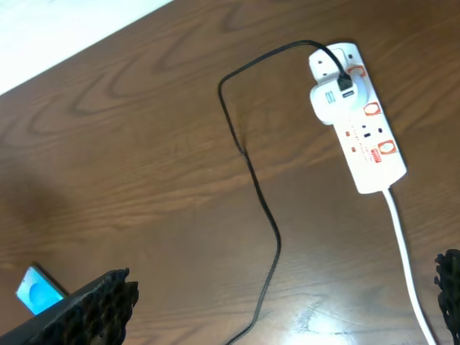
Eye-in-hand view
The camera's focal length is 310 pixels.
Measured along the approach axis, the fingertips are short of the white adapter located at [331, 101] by 31.4 cm.
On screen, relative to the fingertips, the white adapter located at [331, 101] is higher.
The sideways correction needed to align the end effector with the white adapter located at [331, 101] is 7.1 cm to the right.
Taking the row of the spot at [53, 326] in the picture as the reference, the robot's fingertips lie above it.
